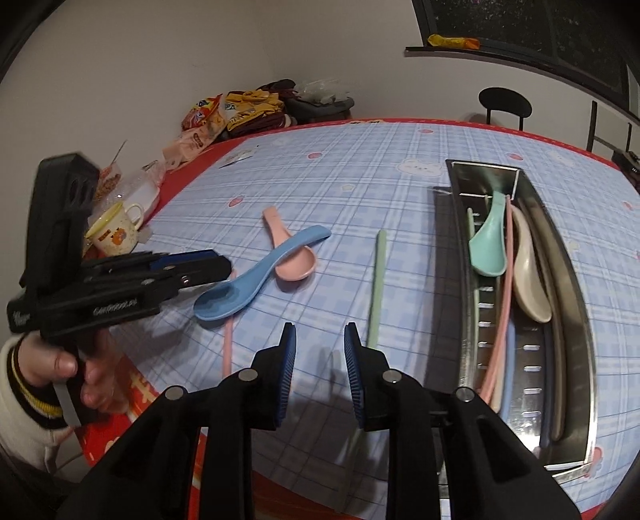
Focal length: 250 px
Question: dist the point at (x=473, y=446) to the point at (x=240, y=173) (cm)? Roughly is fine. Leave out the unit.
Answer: 51

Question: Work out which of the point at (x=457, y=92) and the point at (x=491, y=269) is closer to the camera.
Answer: point at (x=491, y=269)

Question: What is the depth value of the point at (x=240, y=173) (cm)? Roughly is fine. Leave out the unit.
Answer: 45

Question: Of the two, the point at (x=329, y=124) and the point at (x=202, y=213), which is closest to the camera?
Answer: point at (x=202, y=213)

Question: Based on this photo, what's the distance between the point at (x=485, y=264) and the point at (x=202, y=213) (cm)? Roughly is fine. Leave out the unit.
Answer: 39

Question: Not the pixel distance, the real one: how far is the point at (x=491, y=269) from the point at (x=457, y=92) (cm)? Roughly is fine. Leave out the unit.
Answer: 119

